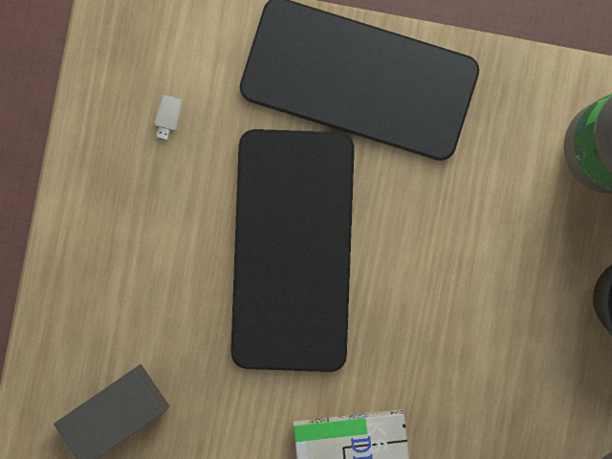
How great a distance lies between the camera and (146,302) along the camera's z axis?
106.3 centimetres

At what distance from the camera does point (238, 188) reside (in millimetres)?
1057

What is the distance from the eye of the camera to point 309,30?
3.469 feet

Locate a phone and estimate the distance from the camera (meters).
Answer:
[293,251], 1.056 meters

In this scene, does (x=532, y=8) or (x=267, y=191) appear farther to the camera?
(x=532, y=8)

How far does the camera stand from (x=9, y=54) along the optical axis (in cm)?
192.9

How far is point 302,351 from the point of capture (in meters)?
1.055

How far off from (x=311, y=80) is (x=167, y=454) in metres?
0.254

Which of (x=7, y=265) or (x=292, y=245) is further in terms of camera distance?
(x=7, y=265)

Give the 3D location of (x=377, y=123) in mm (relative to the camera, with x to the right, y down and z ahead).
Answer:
(45, -67, 1056)

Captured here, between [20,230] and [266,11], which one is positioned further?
[20,230]

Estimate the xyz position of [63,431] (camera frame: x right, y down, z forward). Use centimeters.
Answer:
(-14.8, 12.3, 102.0)

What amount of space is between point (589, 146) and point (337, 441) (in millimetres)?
239

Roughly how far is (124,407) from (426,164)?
24.3cm

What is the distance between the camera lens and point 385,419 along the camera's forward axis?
103.5cm

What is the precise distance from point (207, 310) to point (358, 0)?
3.049 ft

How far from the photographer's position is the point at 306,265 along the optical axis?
1.055 m

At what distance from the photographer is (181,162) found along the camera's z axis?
1.065 meters
